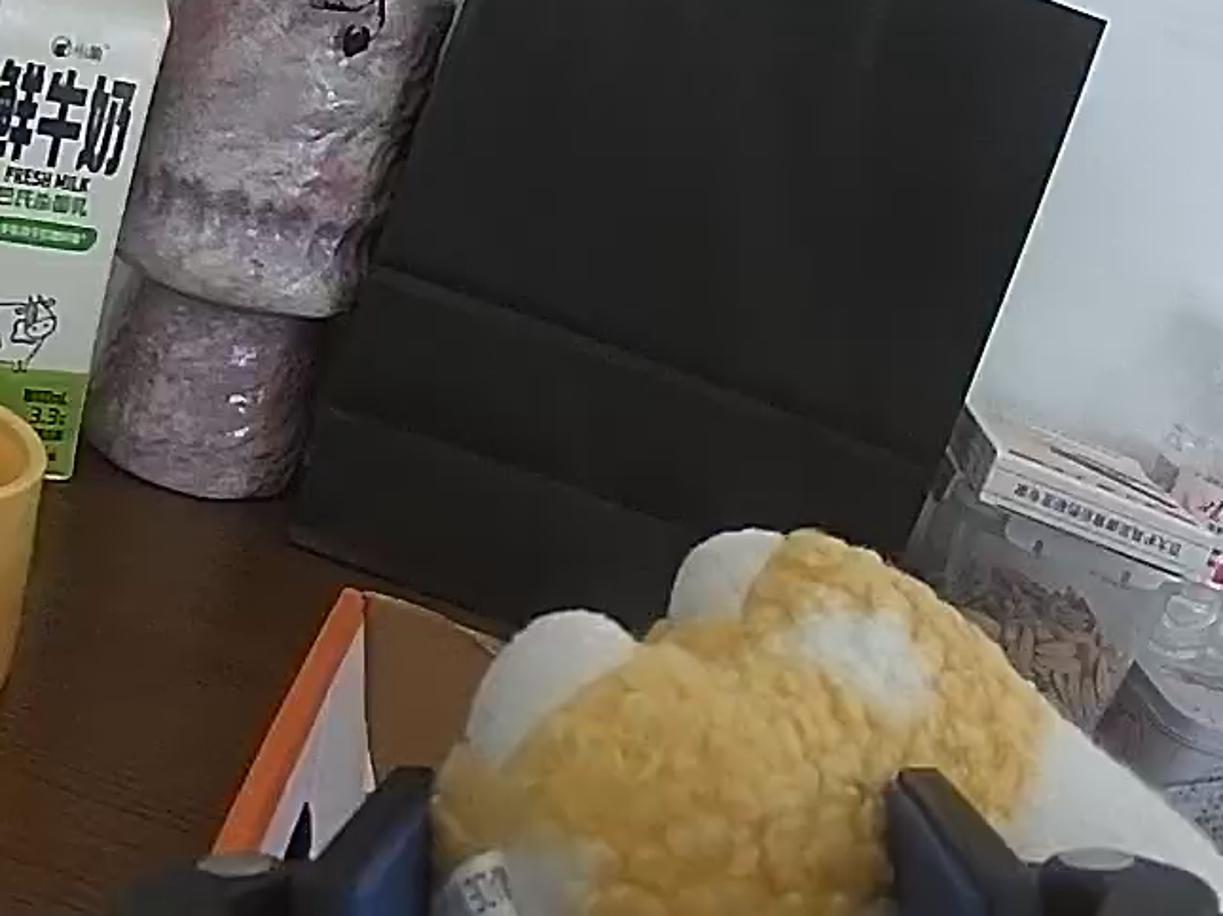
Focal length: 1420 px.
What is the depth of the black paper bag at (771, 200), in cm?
58.4
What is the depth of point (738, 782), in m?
0.138
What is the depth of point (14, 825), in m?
0.357
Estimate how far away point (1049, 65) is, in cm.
54.9
